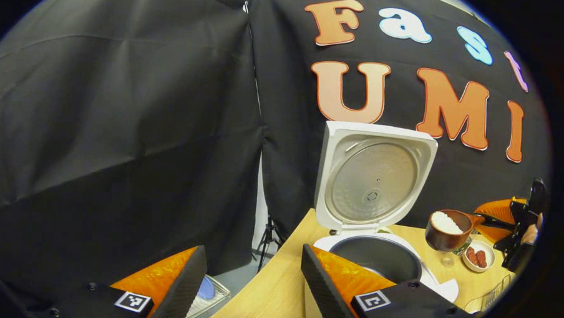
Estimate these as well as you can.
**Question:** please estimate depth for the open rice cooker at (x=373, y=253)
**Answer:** 381 millimeters

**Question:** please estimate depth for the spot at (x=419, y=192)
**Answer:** 349 millimeters

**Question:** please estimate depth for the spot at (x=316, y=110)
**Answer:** 896 millimeters

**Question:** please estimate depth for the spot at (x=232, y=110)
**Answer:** 805 millimeters

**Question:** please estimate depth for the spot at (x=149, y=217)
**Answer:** 473 millimeters

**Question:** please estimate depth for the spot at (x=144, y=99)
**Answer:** 423 millimeters

